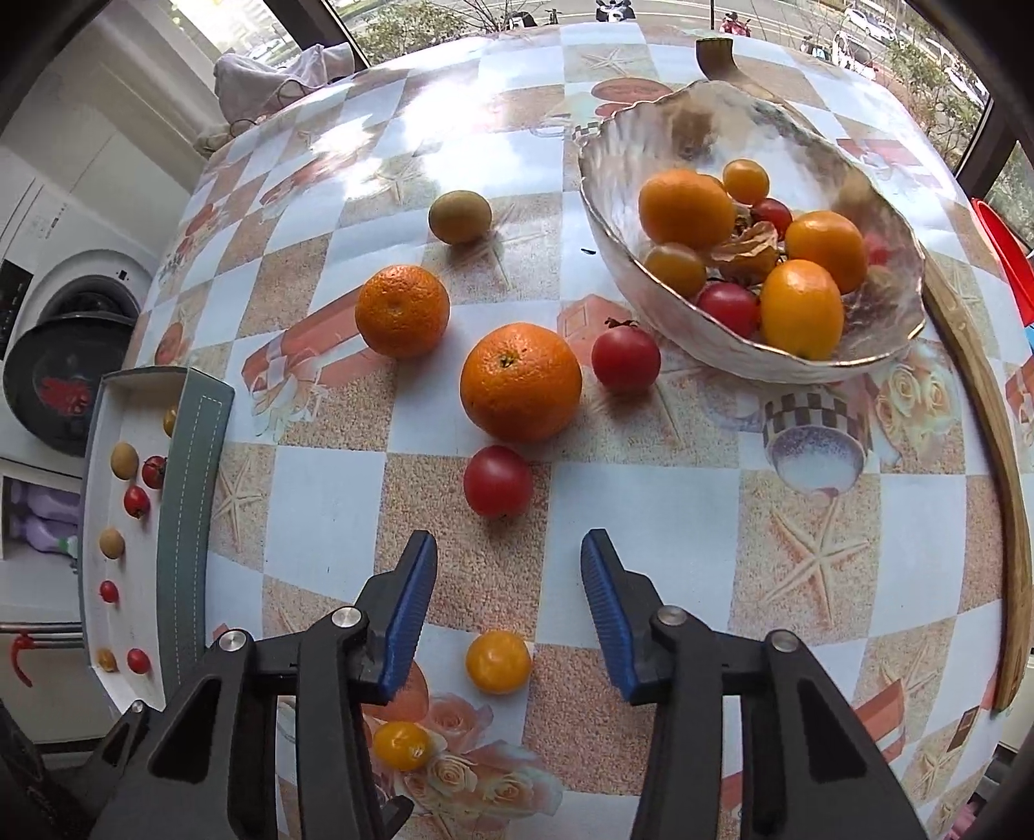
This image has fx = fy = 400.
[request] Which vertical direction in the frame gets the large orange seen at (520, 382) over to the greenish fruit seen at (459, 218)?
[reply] up
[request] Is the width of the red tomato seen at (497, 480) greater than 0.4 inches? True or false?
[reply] True
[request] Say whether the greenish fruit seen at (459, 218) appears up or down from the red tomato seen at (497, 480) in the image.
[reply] up
